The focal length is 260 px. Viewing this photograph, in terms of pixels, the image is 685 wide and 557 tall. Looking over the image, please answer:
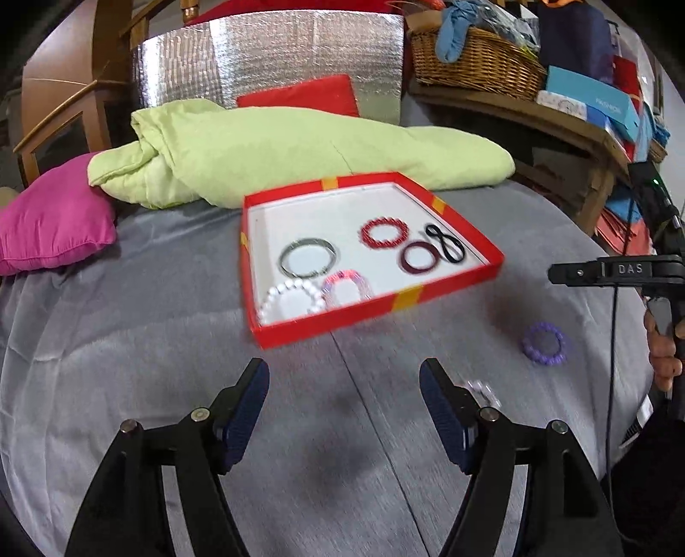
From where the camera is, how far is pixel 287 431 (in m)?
0.161

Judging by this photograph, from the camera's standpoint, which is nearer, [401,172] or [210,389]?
[210,389]

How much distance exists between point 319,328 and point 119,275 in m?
0.351

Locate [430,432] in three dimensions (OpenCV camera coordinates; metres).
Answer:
(0.061, 0.096, 0.158)

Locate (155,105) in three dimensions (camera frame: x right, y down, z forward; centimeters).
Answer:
(-66.4, -67.1, 56.7)

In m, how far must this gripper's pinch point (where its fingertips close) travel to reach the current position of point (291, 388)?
0.077

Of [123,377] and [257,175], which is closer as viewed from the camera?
[123,377]

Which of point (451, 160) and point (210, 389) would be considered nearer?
point (210, 389)

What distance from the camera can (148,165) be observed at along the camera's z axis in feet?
0.997

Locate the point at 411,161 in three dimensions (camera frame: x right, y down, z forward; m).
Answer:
(0.124, -0.236, 0.415)

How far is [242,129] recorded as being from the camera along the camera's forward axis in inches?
12.85

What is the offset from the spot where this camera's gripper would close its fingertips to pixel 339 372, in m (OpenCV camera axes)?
(-0.002, 0.025, 0.066)

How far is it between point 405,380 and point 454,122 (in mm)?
1236

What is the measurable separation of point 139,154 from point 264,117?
224 mm

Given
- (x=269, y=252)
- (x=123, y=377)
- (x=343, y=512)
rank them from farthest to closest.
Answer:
1. (x=269, y=252)
2. (x=123, y=377)
3. (x=343, y=512)

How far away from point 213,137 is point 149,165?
0.121m

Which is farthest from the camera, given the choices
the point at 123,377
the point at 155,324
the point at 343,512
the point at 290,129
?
the point at 290,129

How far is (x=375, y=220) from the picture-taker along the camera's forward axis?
0.330 m

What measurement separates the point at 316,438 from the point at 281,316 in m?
0.117

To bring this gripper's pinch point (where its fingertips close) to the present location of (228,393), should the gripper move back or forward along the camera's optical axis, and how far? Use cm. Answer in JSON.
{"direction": "back", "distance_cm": 4.6}

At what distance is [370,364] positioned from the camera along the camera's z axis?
0.200 metres

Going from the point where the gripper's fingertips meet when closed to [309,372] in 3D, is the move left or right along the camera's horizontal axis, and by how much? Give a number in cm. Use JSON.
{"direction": "left", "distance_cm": 2.5}

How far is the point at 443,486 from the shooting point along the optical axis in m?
0.129

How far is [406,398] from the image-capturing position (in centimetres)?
17.7

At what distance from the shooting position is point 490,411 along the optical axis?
0.236 feet

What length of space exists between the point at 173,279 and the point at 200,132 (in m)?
0.236

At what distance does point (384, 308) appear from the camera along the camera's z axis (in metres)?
0.229
